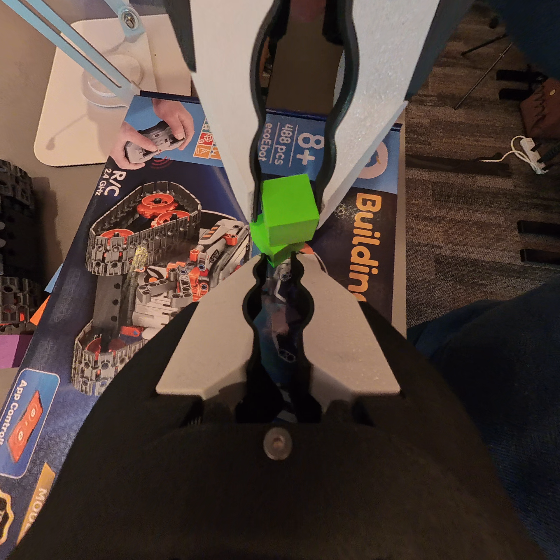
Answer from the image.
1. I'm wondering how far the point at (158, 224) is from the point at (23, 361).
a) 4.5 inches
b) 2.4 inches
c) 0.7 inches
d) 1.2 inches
a)
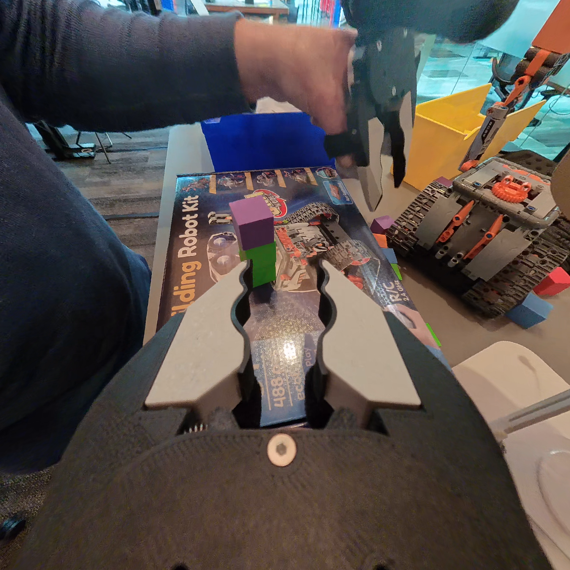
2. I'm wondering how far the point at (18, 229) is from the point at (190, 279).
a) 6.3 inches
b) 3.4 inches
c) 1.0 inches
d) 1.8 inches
a)
